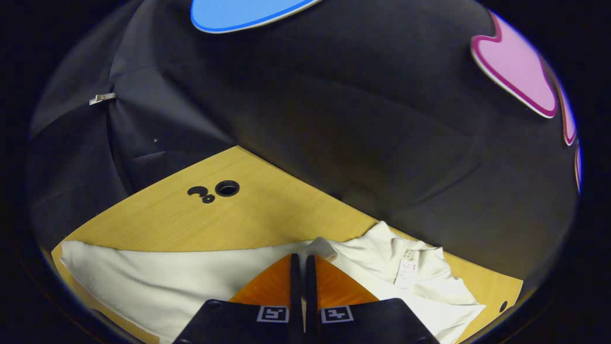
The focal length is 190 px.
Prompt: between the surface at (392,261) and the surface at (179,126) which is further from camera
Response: The surface at (179,126).

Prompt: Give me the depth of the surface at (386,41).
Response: 0.140 meters.

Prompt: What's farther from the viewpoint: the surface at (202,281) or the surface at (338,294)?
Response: The surface at (202,281).

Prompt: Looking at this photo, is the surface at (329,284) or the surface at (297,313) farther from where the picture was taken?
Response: The surface at (329,284).

